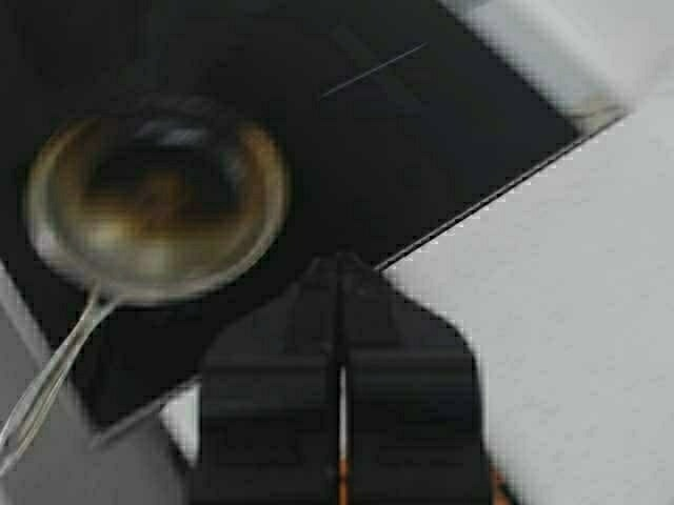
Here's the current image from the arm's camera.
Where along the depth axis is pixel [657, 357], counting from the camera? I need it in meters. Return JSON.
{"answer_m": 0.624}
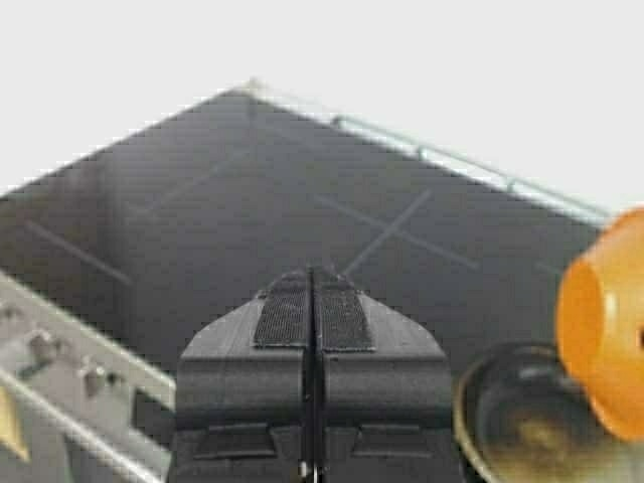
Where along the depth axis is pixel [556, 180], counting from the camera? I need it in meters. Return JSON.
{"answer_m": 0.932}
